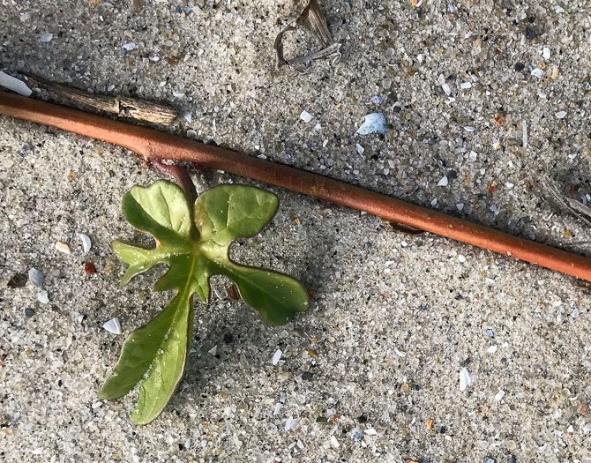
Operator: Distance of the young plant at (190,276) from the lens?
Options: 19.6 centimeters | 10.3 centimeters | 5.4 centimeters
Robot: 10.3 centimeters
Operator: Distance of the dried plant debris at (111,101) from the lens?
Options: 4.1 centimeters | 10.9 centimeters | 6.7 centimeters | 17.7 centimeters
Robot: 10.9 centimeters
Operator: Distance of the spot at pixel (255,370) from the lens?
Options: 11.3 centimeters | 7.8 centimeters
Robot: 11.3 centimeters
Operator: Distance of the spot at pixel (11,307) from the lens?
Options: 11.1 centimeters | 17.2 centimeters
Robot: 11.1 centimeters
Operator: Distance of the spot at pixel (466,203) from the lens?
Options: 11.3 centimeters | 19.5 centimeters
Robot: 11.3 centimeters
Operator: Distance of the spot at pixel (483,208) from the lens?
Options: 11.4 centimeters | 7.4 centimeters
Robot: 11.4 centimeters
